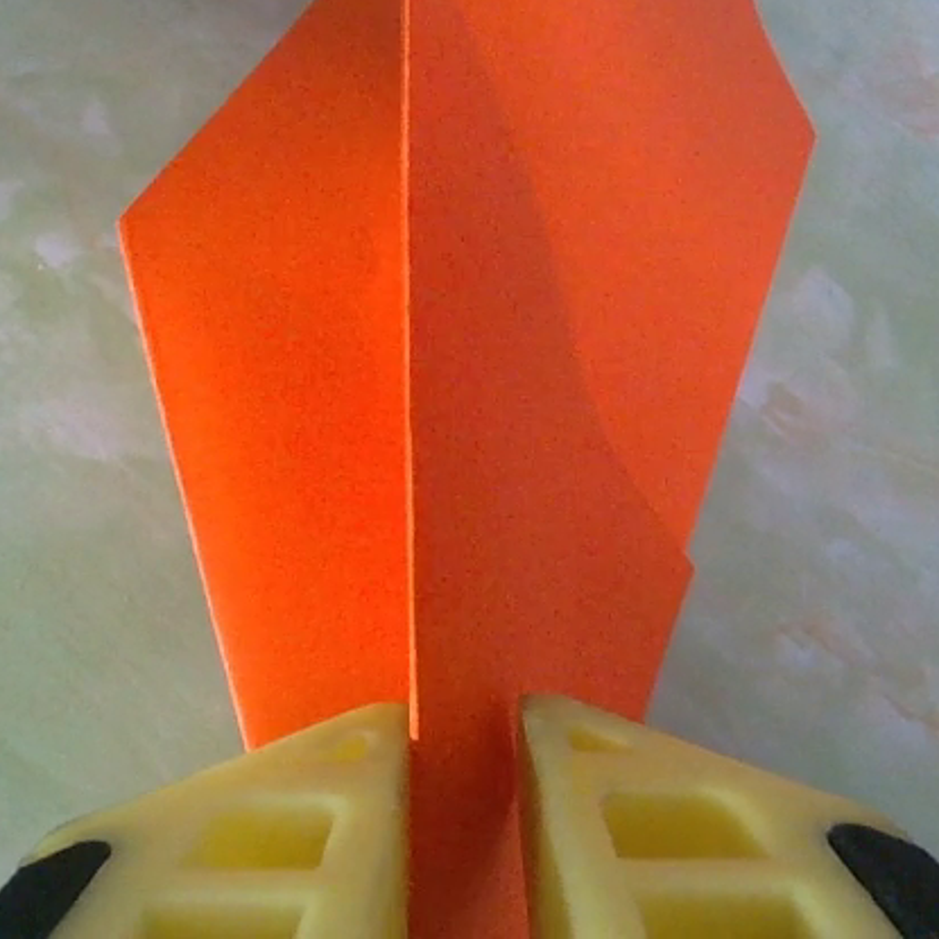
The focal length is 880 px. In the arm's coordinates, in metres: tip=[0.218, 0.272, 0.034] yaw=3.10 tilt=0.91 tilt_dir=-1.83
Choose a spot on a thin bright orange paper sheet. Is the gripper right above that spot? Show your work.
Thin bright orange paper sheet: pixel (498, 50)
Where the gripper would land: (468, 742)
Error right in the image ≈ 0.001 m
Error up in the image ≈ 0.080 m
Image right, in the arm's axes = (cos(yaw), sin(yaw)) = (cos(3.10), sin(3.10)) = (-0.999, 0.042)
Image up, in the arm's axes = (-sin(yaw), cos(yaw)) = (-0.042, -0.999)
Move = error right × image right + error up × image up = 0.001 × (-0.999, 0.042) + 0.080 × (-0.042, -0.999) = (-0.004, -0.080) m
Goal = tip + move = (0.218, 0.272) + (-0.004, -0.080) = (0.214, 0.192) m
Distance to move = √((-0.004)² + (-0.080)²) = 0.080 m
Lined up (within 0.02 m)? 0.080 ≥ 0.02, so no
